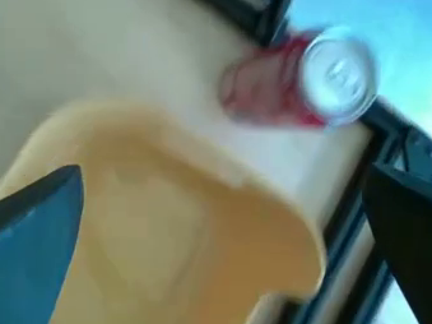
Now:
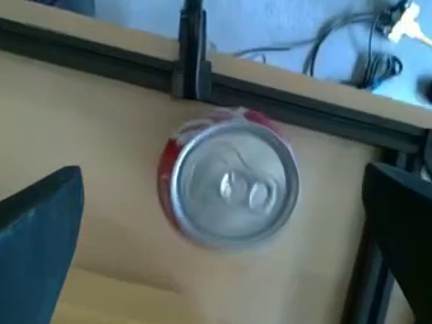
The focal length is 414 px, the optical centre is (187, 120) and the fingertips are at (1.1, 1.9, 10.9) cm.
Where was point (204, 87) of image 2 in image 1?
[280, 35]
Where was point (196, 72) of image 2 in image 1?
[281, 21]
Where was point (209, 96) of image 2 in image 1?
[279, 44]
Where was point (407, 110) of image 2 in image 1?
[398, 110]
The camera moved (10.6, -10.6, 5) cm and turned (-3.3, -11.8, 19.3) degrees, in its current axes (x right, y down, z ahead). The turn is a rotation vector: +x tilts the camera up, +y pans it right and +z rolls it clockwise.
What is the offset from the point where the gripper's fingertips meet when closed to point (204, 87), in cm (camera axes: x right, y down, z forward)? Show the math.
Same point in image 1: (280, 35)
Lens distortion: small
Corrected for the turn = (280, 35) rotated by (3.3, 11.8, -19.3) degrees = (334, -39)
Disparity in x = 334 - 204 = 130 px
Pixels from centre = 334 - 187 = 147 px
Depth = (focal length * move right - pixels from centre * move ahead) / disparity = (414 * 10.6 - 147 * 5) / 130 = (4388.4 - 735) / 130 = 3653.4 / 130 = 28.1 cm
Right of the camera = (x - centre x) * depth / focal length = (204 - 187) * 28.1 / 414 = 1.2 cm
Down from the camera = (y - centre y) * depth / focal length = (87 - 120) * 28.1 / 414 = -2.2 cm
Offset = (right, down, depth) - fingertips = (1.2, -2.2, 28.1) - (1.1, 1.9, 10.9) = (0.1, -4.1, 17.2) cm
Between the fingers? no
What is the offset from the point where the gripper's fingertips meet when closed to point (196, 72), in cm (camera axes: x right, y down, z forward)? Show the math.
Same point in image 1: (281, 21)
Lens distortion: small
Corrected for the turn = (281, 21) rotated by (3.3, 11.8, -19.3) degrees = (331, -54)
Disparity in x = 331 - 196 = 135 px
Pixels from centre = 331 - 187 = 144 px
Depth = (focal length * move right - pixels from centre * move ahead) / disparity = (414 * 10.6 - 144 * 5) / 135 = (4388.4 - 720) / 135 = 3668.4 / 135 = 27.2 cm
Right of the camera = (x - centre x) * depth / focal length = (196 - 187) * 27.2 / 414 = 0.6 cm
Down from the camera = (y - centre y) * depth / focal length = (72 - 120) * 27.2 / 414 = -3.2 cm
Offset = (right, down, depth) - fingertips = (0.6, -3.2, 27.2) - (1.1, 1.9, 10.9) = (-0.5, -5.1, 16.3) cm
Between the fingers? no
